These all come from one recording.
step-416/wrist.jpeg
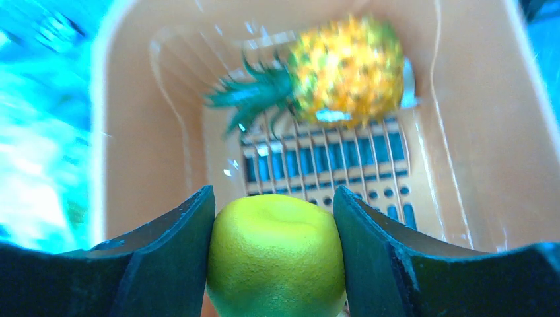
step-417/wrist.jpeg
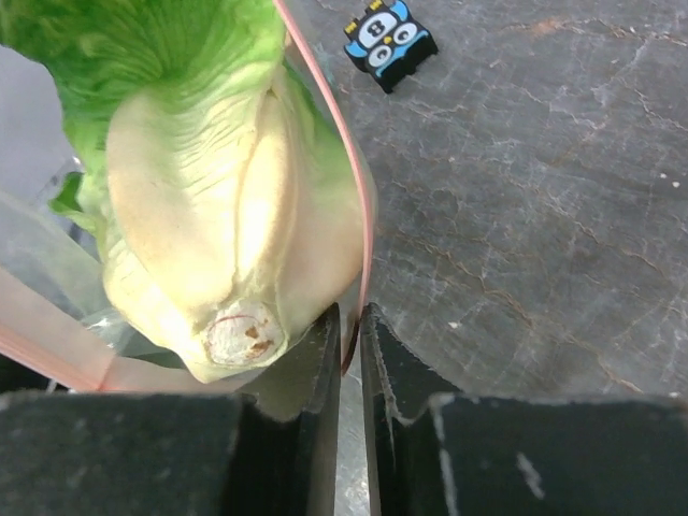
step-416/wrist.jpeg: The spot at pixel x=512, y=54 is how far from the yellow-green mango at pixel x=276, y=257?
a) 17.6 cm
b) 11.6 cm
a)

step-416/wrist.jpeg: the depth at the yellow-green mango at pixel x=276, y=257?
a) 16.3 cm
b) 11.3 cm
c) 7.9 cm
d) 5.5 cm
b)

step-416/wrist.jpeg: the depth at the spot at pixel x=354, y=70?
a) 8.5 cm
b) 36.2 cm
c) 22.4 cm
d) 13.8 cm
c)

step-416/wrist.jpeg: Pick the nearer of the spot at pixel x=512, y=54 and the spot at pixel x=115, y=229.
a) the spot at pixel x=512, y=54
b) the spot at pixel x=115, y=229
a)

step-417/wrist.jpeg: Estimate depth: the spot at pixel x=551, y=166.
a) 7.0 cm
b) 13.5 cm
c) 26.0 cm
c)

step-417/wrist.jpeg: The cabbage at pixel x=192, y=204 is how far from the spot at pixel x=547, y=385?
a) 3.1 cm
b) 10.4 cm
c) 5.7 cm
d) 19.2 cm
d)

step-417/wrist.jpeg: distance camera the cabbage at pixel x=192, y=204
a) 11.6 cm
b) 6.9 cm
a)

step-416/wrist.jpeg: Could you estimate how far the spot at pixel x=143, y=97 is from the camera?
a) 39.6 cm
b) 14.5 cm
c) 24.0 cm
c)

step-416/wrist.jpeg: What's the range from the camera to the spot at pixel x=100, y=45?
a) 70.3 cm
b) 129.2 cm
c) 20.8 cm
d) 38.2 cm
c)

